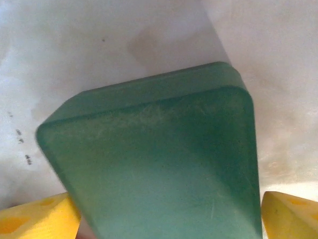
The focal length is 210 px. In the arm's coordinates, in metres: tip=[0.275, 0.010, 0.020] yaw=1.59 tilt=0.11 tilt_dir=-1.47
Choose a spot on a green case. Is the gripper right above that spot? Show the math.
Green case: at (159, 168)
Spot straight below the gripper: (171, 202)
Offset right in the picture ≈ -0.002 m
Offset up in the picture ≈ 0.029 m
Picture right, in the arm's axes = (cos(yaw), sin(yaw)) = (cos(1.59), sin(1.59)) = (-0.019, 1.000)
Picture up, in the arm's axes = (-sin(yaw), cos(yaw)) = (-1.000, -0.019)
Move = offset right × picture right + offset up × picture up = -0.002 × (-0.019, 1.000) + 0.029 × (-1.000, -0.019) = (-0.029, -0.003) m
Target = tip + move = (0.275, 0.010) + (-0.029, -0.003) = (0.246, 0.007) m
Distance to move = √((-0.029)² + (-0.003)²) = 0.029 m
Lined up (within 0.02 m)? 0.029 ≥ 0.02, so no
